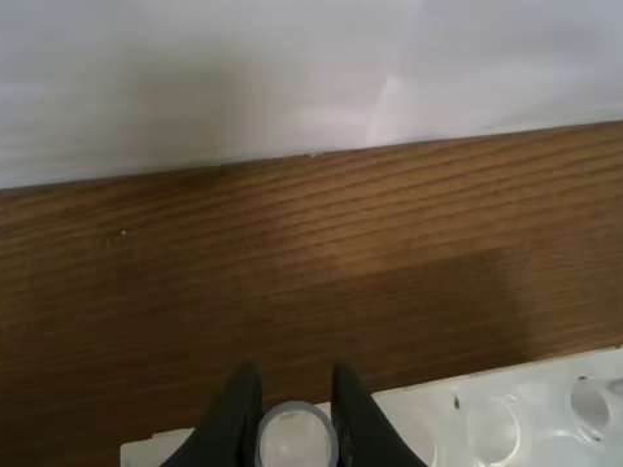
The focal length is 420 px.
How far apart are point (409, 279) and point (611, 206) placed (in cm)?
14.0

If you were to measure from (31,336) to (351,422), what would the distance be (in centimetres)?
20.0

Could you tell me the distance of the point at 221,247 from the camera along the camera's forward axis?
0.232 metres

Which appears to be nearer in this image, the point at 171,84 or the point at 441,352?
the point at 171,84

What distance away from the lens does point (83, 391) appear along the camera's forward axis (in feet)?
0.645

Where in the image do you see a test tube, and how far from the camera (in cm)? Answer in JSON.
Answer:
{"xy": [297, 435], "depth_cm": 7.9}

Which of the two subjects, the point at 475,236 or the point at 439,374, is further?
the point at 475,236

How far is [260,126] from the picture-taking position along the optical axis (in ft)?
0.754

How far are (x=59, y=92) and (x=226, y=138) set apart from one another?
0.083 metres

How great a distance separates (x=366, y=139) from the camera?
259 millimetres

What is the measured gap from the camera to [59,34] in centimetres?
15.8

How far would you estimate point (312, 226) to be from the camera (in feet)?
0.791

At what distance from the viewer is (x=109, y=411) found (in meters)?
0.194

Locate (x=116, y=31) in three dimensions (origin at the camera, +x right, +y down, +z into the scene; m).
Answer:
(-0.077, -0.080, 0.162)

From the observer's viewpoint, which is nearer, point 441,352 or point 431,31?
point 431,31

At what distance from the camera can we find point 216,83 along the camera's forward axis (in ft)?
0.645

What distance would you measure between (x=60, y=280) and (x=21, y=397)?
58mm

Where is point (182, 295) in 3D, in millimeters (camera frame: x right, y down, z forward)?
(-68, 33, 219)
